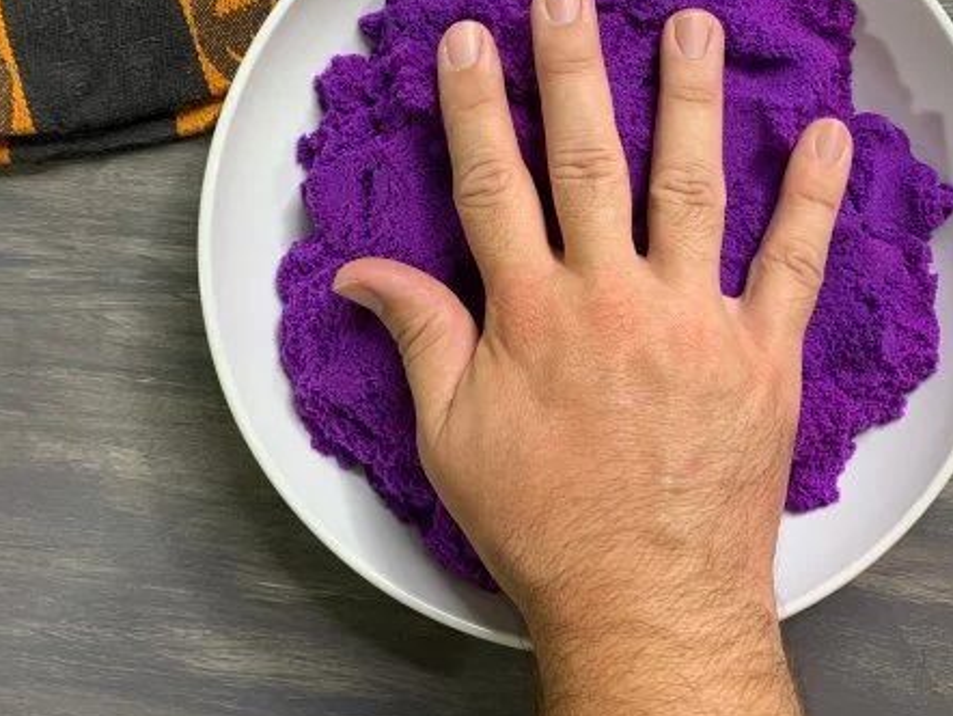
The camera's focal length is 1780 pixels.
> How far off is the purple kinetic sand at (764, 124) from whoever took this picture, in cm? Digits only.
54.8
